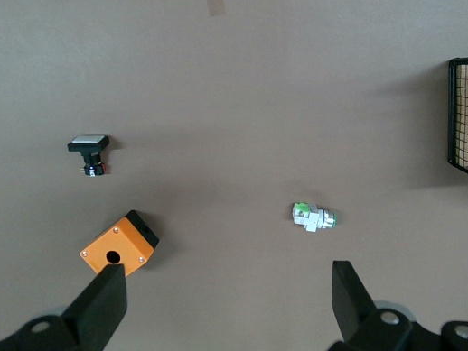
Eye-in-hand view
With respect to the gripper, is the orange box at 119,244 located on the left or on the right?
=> left
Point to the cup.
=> Cup not visible.
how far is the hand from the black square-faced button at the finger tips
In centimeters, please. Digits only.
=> 42.9
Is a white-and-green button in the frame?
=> Yes.
